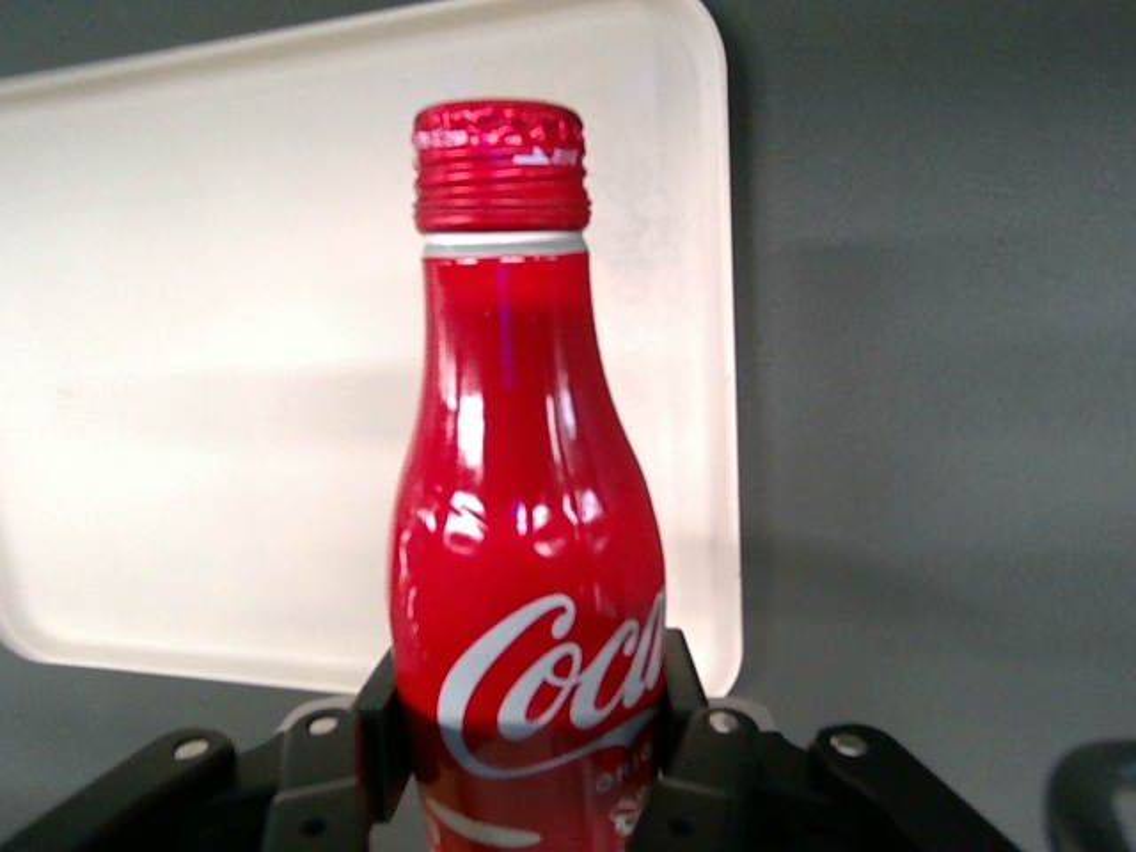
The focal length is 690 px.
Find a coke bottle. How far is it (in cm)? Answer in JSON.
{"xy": [526, 533], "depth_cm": 9.8}
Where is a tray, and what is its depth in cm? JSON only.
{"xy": [213, 355], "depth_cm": 29.0}
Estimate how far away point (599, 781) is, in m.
0.112
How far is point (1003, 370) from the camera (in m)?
0.223
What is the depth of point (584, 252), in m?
0.102
